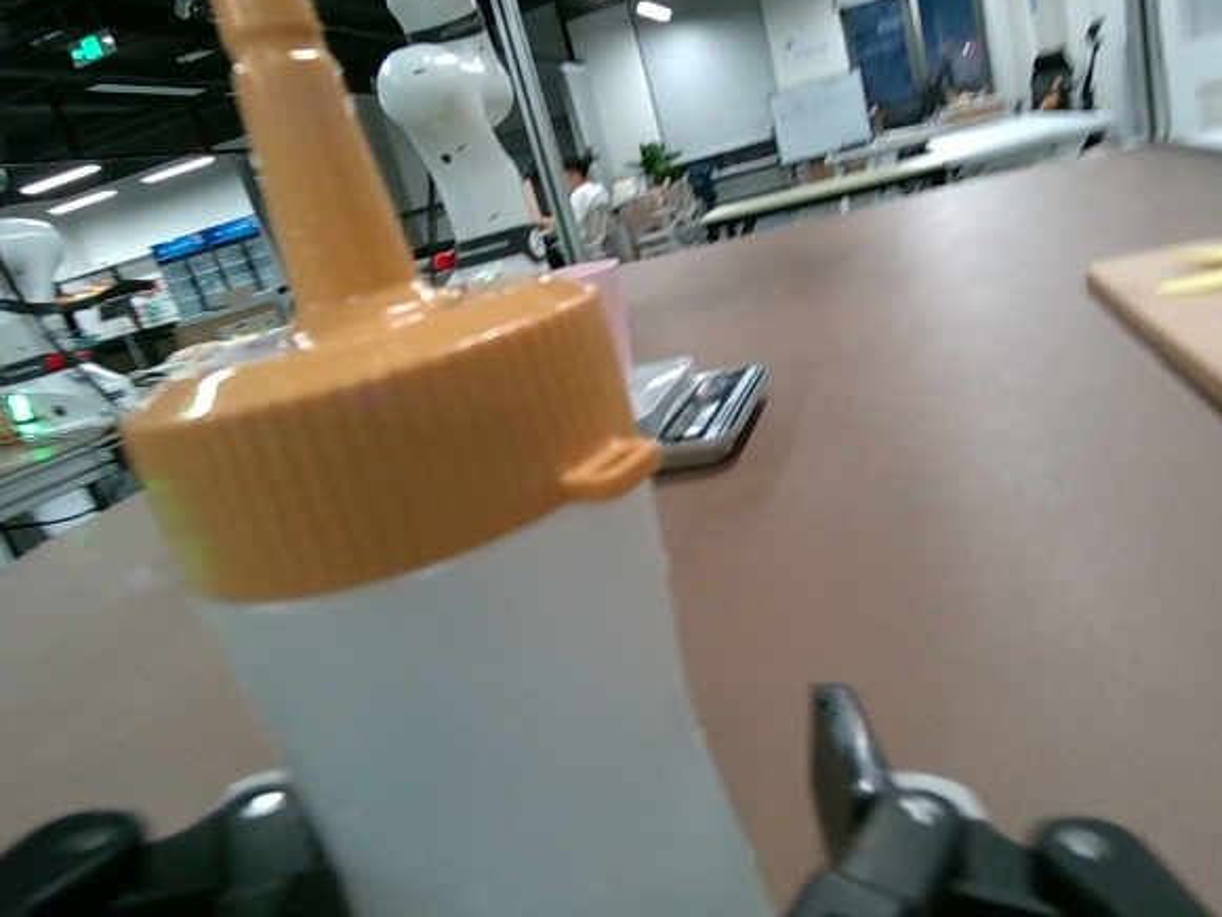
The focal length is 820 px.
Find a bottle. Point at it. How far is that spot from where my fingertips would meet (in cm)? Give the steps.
Where the fingertips would meet: at (624, 711), depth: about 16.4 cm
Bottle: at (444, 602), depth: about 7.6 cm
Forward = object depth - fingertip depth = 7.6 - 16.4 = -8.8 cm
Right of the fingertips: about -1.1 cm
Down from the fingertips: about -4.2 cm
Straight-line distance = sqrt(forward^2 + right^2 + down^2) = sqrt((-8.8)^2 + (-1.1)^2 + (-4.2)^2) = 9.8 cm
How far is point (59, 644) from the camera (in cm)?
46.9
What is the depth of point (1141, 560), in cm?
28.2
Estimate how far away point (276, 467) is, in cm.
7.2
